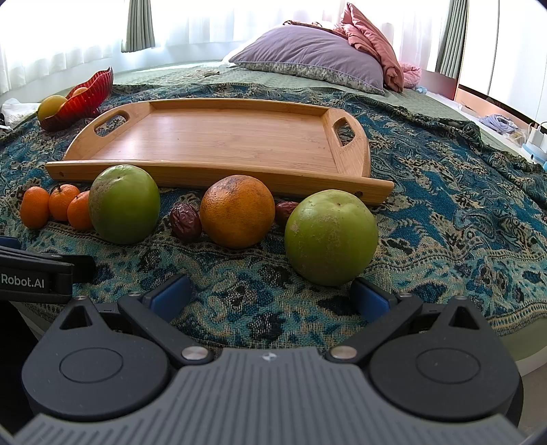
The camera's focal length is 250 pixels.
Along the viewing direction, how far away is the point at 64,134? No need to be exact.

Approximately 37 centimeters.

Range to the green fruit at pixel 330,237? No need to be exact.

Approximately 13 centimeters.

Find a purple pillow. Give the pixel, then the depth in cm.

307,55, 86 centimeters

